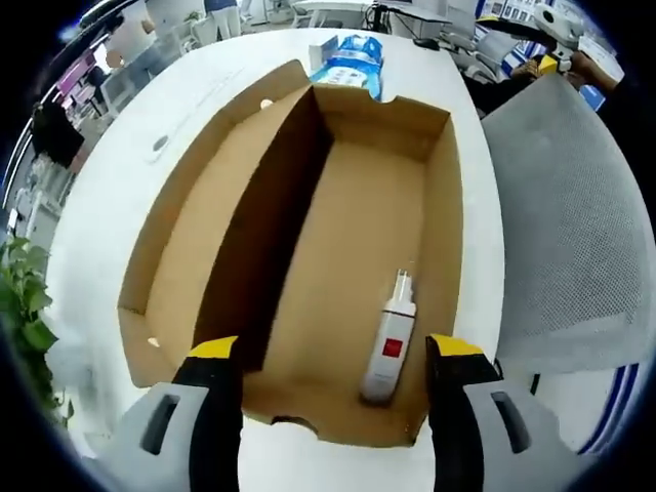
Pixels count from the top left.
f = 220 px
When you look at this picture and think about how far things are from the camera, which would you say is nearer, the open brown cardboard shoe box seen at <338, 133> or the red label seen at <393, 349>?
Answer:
The red label.
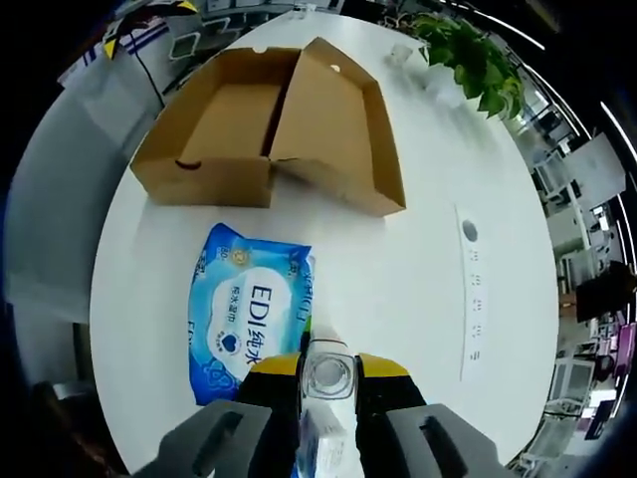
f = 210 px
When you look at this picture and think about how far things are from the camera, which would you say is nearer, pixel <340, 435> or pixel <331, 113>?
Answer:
Pixel <340, 435>.
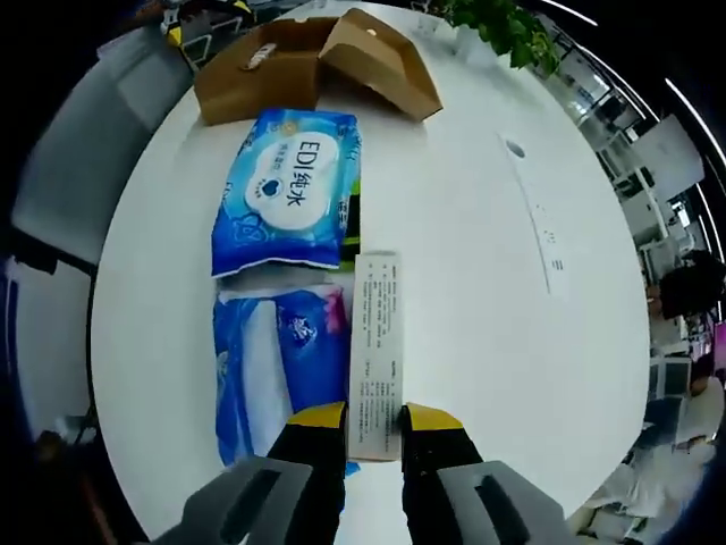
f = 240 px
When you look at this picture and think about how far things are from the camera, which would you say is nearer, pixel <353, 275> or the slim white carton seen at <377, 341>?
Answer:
The slim white carton seen at <377, 341>.
